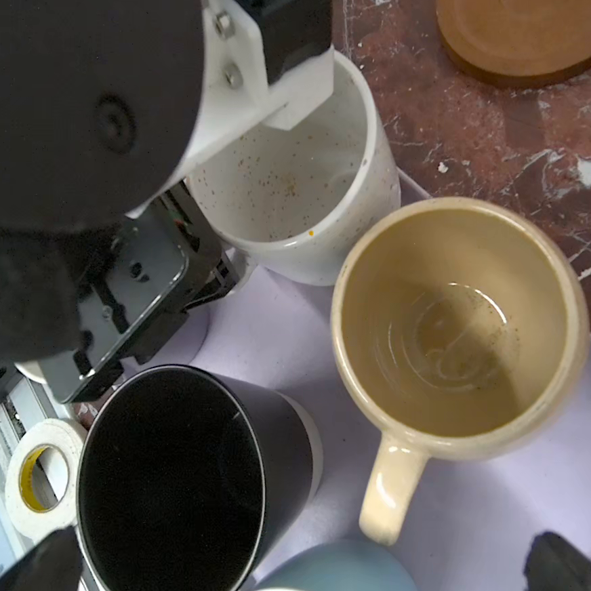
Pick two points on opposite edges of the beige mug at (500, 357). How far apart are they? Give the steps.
Actual span ~ 8.4 cm
Endpoints: (343, 381), (588, 345)
Span in pixels = sqrt((588 - 343)**2 + (381 - 345)**2) = 248 px
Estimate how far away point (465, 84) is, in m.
0.273
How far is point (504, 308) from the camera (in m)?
0.227
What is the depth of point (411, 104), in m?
0.283
